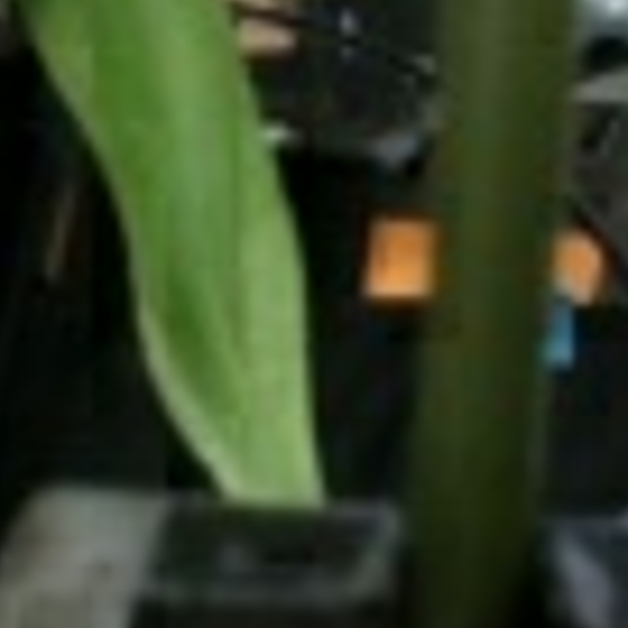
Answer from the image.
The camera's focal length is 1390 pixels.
the surface at (337, 272) or the surface at (133, 466) nearer camera	the surface at (133, 466)
the surface at (23, 253) z distance from camera	118.2 centimetres
less depth (the surface at (383, 392) vs the surface at (355, 207))	the surface at (383, 392)
